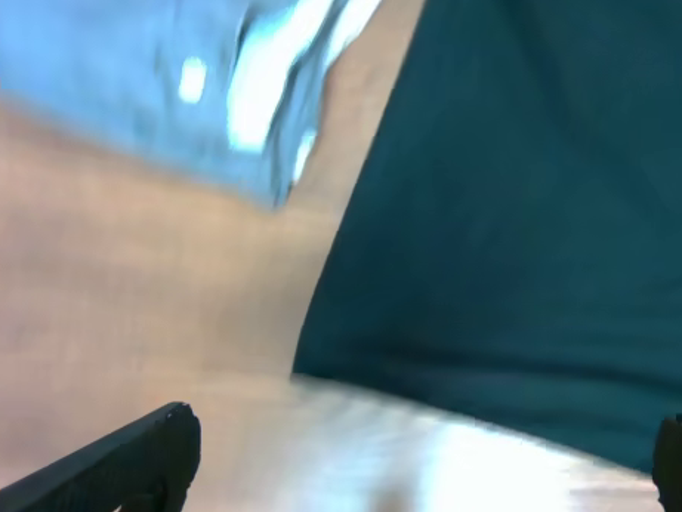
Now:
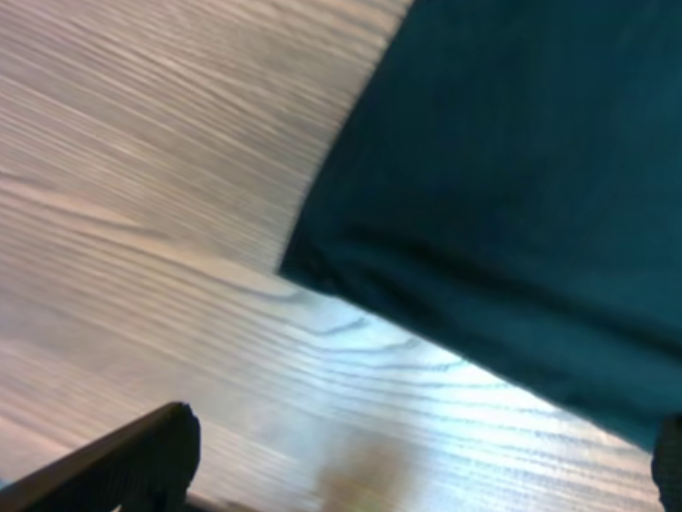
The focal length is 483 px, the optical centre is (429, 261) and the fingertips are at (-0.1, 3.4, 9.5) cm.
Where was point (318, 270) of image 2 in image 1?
[320, 371]
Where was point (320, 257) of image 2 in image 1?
[321, 362]
